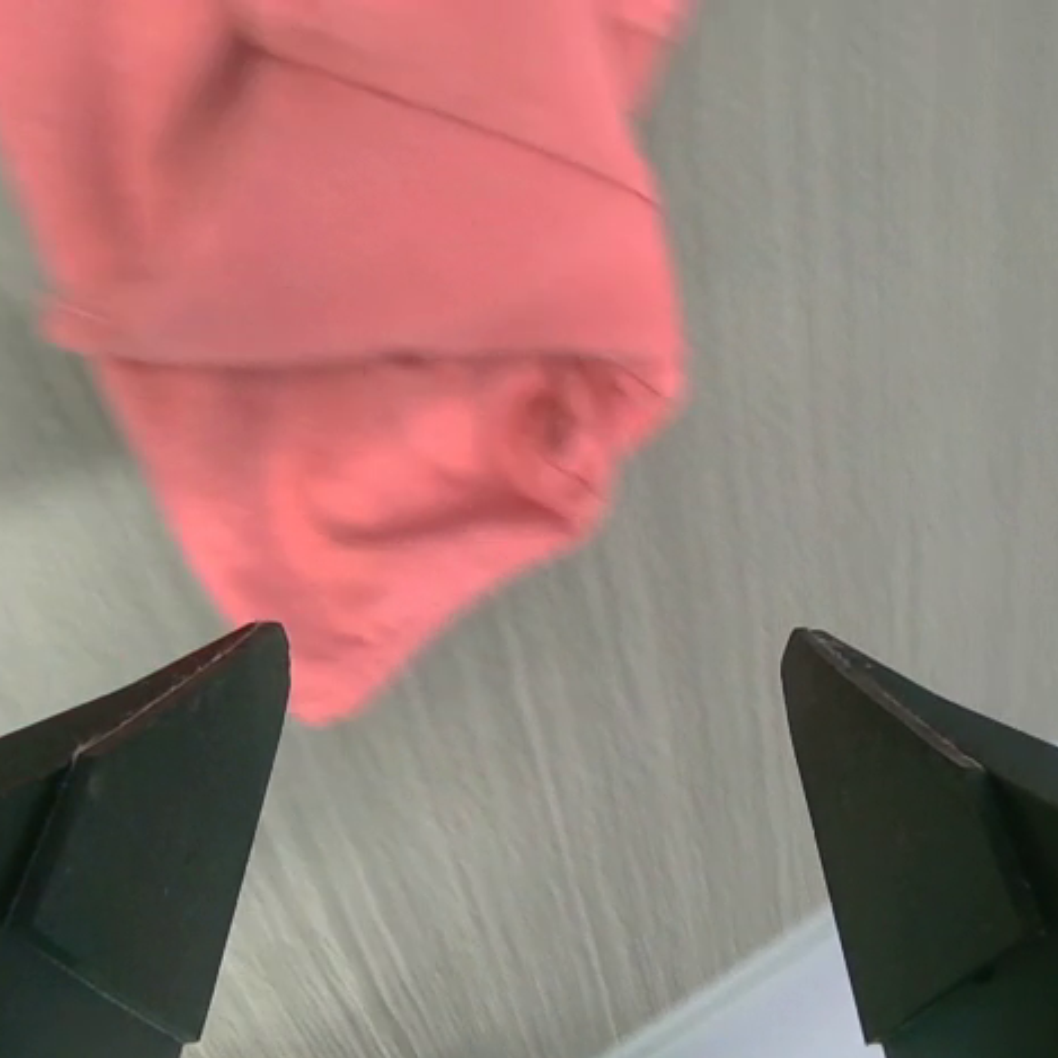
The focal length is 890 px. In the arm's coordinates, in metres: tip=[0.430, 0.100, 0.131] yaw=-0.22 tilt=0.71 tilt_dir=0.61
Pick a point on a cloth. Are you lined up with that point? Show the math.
Cloth: at (350, 235)
Where the gripper would land, going straight down: (348, 489)
Gap right in the picture ≈ -0.002 m
Gap up in the picture ≈ 0.063 m
Picture right, in the arm's axes = (cos(yaw), sin(yaw)) = (cos(-0.22), sin(-0.22)) = (0.976, -0.218)
Picture up, in the arm's axes = (-sin(yaw), cos(yaw)) = (0.218, 0.976)
Move = gap right × picture right + gap up × picture up = -0.002 × (0.976, -0.218) + 0.063 × (0.218, 0.976) = (0.012, 0.062) m
Goal = tip + move = (0.430, 0.100) + (0.012, 0.062) = (0.442, 0.162) m
Distance to move = √(0.012² + 0.062²) = 0.063 m
Lined up (within 0.02 m)? 0.063 ≥ 0.02, so no
